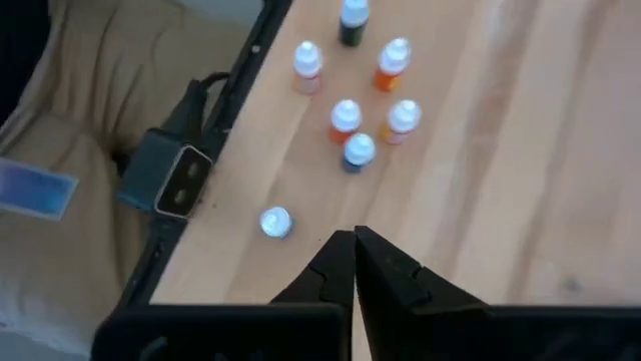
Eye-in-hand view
<question>Set the gripper width for the bottle at (395, 54): how wide is it? Give it in meters. Tell me briefly.</question>
<answer>roughly 0.018 m</answer>
<question>Ignore everything else; how wide is the white cap at (307, 58)? Give it in meters. Answer in a sentence.</question>
<answer>It measures about 0.017 m.</answer>
<question>Estimate the camera's range to the white cap at (307, 58). Give it in meters. Tell me briefly.</question>
<answer>0.205 m from the camera.</answer>
